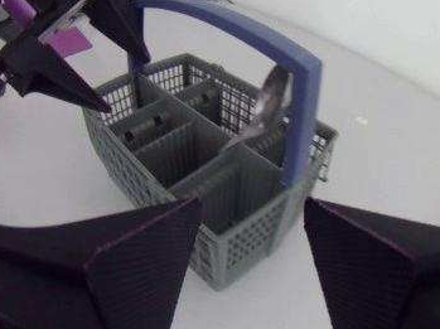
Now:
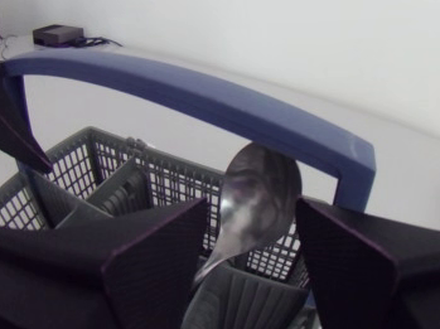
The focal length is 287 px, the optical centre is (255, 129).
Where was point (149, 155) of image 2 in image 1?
[224, 77]
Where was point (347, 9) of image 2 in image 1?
out of view
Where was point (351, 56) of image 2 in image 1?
[432, 42]
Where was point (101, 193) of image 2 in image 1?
[184, 94]
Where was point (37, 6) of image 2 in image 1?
out of view
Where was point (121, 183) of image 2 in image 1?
[200, 93]
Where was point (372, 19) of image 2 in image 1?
out of view
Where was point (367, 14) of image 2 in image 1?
out of view
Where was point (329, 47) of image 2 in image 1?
[414, 31]
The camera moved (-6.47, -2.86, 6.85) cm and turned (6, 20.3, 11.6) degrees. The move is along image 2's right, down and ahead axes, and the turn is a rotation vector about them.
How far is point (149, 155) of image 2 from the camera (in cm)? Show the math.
In image 1: (224, 77)
Lens distortion: too large to triangulate
Depth ≈ 22.2 cm
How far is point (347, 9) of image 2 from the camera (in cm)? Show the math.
In image 1: out of view, so can't triangulate
Depth ≈ 56.9 cm
